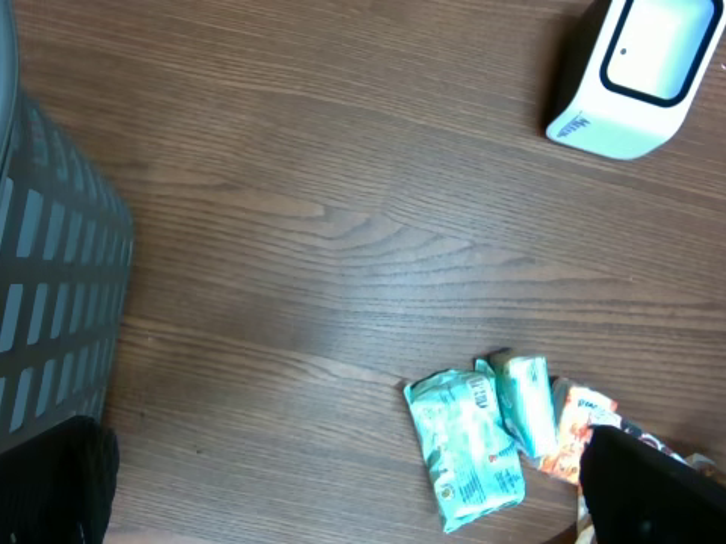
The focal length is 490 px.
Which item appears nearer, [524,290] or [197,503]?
[197,503]

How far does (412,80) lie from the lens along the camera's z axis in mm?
422

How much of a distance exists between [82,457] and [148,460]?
1.106 ft

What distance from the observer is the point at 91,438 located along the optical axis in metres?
0.09

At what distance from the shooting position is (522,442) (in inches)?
15.09

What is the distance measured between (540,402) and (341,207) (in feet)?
0.71

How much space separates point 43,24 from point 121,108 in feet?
0.30

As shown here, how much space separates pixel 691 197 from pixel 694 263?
0.06 m

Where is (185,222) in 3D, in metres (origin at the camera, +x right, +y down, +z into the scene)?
(-0.144, -0.040, 0.391)

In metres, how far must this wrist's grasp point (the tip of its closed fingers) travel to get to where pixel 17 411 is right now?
0.17

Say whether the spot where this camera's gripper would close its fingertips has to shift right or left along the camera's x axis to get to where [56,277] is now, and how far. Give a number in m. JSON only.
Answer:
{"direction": "left", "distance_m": 0.134}

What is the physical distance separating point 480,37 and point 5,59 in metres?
0.40

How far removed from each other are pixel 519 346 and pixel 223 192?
28.1cm

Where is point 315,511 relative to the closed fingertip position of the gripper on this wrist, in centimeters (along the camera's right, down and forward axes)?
(-3.5, 16.2, 30.2)

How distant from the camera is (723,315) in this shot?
17.96 inches

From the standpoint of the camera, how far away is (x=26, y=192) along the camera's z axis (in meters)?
0.17

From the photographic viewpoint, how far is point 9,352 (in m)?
0.18

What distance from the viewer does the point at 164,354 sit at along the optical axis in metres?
0.39

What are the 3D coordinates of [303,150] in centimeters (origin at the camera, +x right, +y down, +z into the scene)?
(-5.0, -10.1, 40.7)

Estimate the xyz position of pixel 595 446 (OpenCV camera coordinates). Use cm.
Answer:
(4.4, 3.3, 9.3)

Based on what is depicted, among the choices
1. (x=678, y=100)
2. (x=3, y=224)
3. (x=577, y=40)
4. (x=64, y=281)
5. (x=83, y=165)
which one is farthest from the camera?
(x=577, y=40)

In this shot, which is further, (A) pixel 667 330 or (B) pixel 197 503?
(A) pixel 667 330

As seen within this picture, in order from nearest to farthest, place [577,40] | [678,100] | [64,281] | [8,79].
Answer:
[8,79] → [64,281] → [678,100] → [577,40]

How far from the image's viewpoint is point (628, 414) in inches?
17.30

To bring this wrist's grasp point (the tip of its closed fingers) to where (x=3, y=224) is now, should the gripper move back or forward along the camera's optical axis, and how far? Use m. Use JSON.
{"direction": "forward", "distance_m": 0.064}

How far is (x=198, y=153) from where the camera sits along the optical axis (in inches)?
15.53

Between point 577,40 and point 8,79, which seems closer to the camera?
point 8,79
